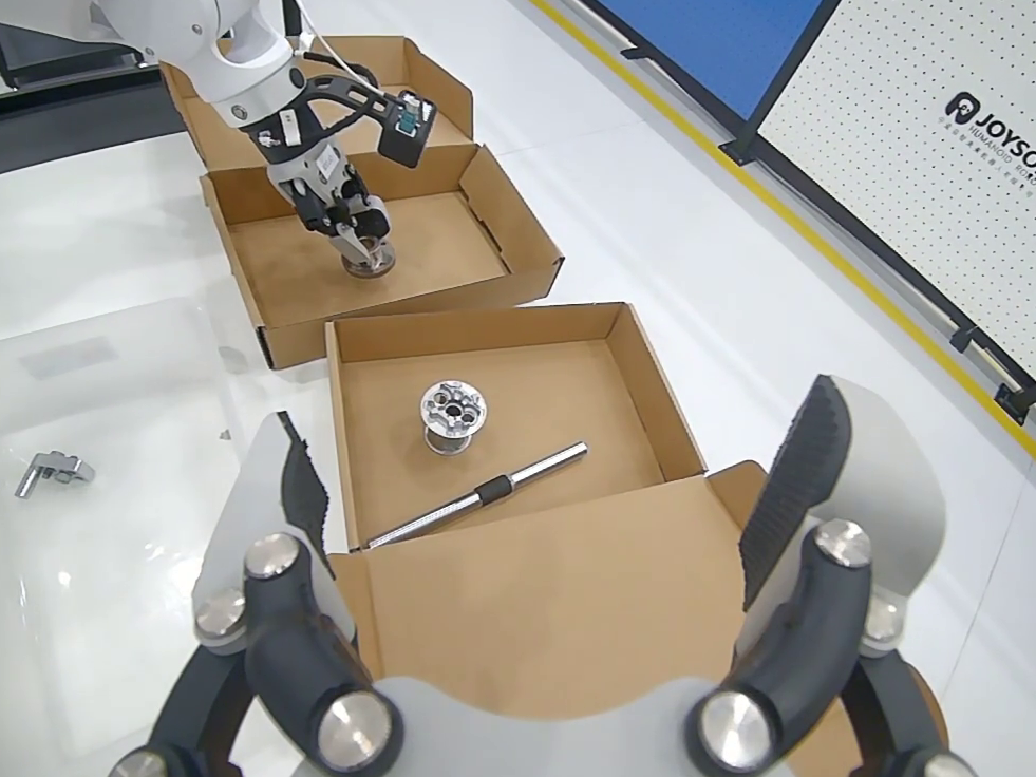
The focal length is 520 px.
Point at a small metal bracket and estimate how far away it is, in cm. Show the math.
Location: (54, 471)
Edge pixels: (22, 478), (85, 461)
Span in the image = √((85 − 22)² + (478 − 461)²) = 65 px
Real span ≈ 4.6 cm
Distance from the camera = focal length × real span / span in the image = 520 × 4.6 / 65 = 36.8 cm
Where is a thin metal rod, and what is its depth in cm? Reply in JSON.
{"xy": [484, 492], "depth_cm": 45.3}
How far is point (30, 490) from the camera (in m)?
0.36
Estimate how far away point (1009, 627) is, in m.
1.13
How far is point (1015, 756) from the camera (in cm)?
98.5
